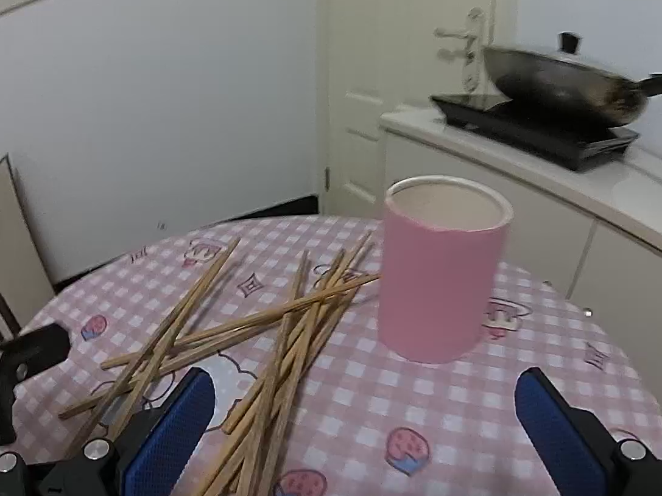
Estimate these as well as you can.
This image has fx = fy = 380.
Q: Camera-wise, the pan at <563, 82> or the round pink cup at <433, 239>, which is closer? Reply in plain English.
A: Of the pan at <563, 82> and the round pink cup at <433, 239>, the one in front from the camera's view is the round pink cup.
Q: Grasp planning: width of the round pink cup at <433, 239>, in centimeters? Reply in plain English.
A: To grasp the round pink cup at <433, 239>, the gripper must open about 7.1 centimeters.
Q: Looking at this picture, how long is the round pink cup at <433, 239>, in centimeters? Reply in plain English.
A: The longest visible dimension of the round pink cup at <433, 239> is 13.3 centimeters.
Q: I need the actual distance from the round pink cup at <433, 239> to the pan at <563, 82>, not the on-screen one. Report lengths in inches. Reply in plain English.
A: As the crow flies, the round pink cup at <433, 239> to the pan at <563, 82> is 16.7 inches.
